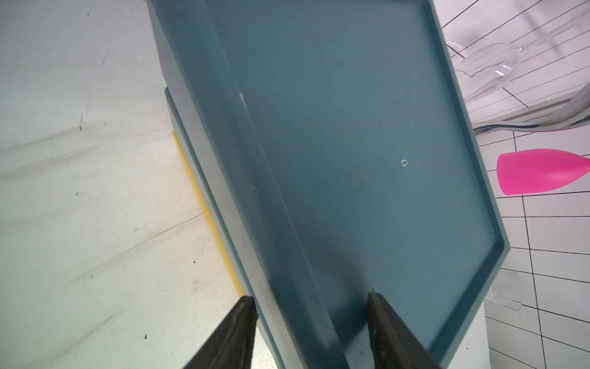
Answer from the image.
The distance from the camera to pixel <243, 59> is 8.4 cm.
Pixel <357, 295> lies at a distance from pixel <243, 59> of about 10.6 cm.
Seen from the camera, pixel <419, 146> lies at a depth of 13.1 cm.
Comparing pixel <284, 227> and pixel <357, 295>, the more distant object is pixel <357, 295>.
